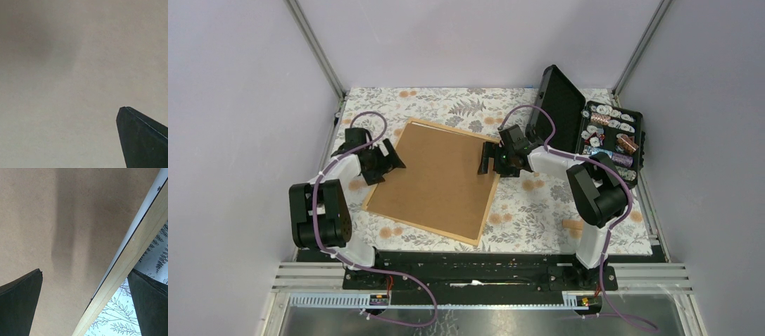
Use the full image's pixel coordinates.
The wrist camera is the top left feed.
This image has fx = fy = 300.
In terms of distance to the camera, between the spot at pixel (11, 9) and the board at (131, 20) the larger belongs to the board at (131, 20).
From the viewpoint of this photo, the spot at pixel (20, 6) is 0.16 meters away.
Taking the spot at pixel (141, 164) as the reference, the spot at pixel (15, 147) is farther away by 0.08 meters.
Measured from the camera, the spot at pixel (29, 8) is 0.17 meters away.
